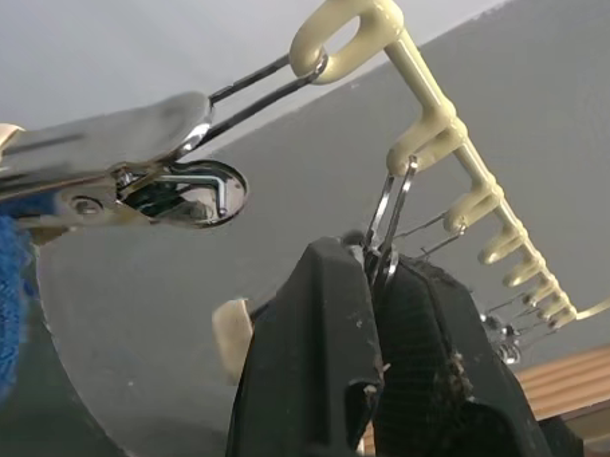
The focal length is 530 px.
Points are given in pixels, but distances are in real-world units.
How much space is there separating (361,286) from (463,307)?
15 mm

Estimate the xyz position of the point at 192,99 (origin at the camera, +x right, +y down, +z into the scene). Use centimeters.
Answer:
(-2.2, -2.5, 10.4)

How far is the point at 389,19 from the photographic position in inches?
4.73

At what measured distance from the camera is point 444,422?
0.209ft

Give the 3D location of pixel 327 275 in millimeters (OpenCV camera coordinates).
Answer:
(3, 7, 77)

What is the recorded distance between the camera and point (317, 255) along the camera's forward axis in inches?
3.23

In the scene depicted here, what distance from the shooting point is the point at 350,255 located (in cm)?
8.4

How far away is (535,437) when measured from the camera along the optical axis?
60mm

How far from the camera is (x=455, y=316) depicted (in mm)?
74

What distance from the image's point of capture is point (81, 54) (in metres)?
0.83

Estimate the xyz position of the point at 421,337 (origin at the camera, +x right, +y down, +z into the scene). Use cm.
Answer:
(1.7, 1.5, 7.3)

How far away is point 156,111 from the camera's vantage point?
106 mm

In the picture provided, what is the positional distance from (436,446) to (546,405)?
0.45 meters

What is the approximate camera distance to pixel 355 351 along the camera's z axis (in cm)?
6.5
